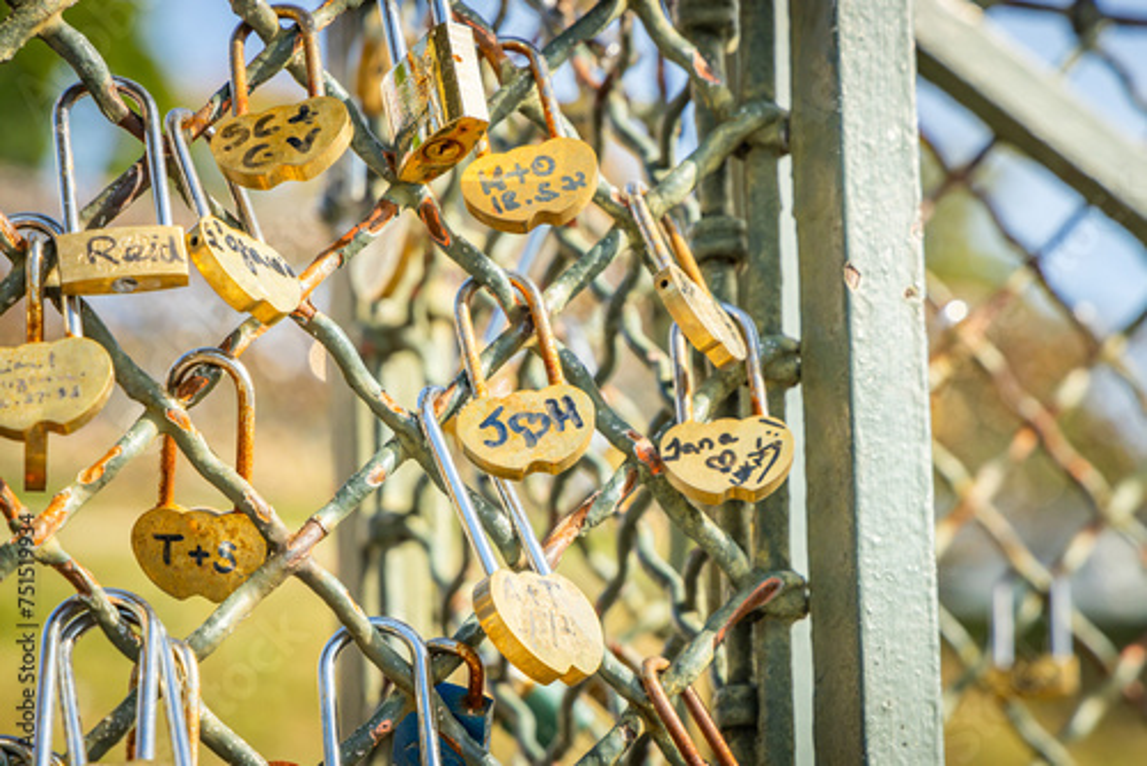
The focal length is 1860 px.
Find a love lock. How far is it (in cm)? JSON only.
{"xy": [521, 597], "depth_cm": 51.4}
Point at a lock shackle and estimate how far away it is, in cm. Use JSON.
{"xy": [466, 501], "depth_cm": 53.6}
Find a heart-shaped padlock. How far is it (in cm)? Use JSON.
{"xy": [200, 530], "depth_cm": 52.6}
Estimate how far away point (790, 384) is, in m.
0.604
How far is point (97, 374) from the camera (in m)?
0.493
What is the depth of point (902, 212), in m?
0.604
